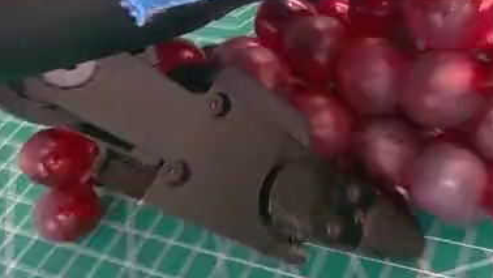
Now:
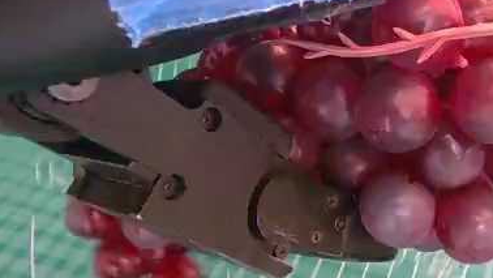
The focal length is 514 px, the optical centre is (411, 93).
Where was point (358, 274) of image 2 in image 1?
hidden
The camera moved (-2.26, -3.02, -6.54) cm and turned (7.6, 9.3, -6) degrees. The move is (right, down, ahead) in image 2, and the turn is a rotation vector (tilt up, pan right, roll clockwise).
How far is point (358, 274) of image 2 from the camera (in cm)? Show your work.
Same point in image 1: hidden, so can't triangulate
Depth by eye ≈ 20.2 cm
